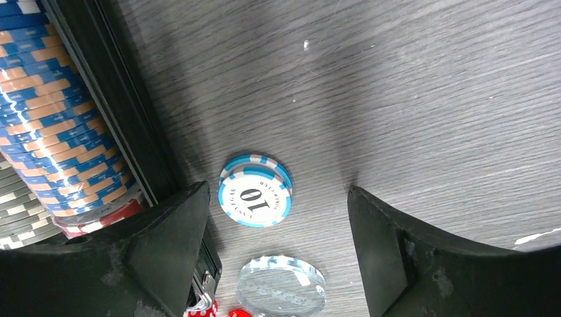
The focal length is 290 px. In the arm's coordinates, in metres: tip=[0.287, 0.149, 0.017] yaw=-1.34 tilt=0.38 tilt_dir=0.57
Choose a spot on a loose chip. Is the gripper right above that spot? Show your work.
Loose chip: at (255, 199)
Where the gripper would land: (276, 190)
Gap right in the image: about -0.012 m
Gap up in the image: about -0.006 m
Image right, in the arm's axes = (cos(yaw), sin(yaw)) = (cos(-1.34), sin(-1.34)) = (0.229, -0.973)
Image up, in the arm's axes = (-sin(yaw), cos(yaw)) = (0.973, 0.229)
Move = gap right * image right + gap up * image up = -0.012 * (0.229, -0.973) + (-0.006) * (0.973, 0.229) = (-0.009, 0.010) m
New position = tip + move = (0.287, 0.149) + (-0.009, 0.010) = (0.278, 0.159) m
Distance to move = sqrt((-0.009)^2 + 0.010^2) = 0.013 m
Lined up (within 0.02 m)? 0.013 < 0.02, so yes
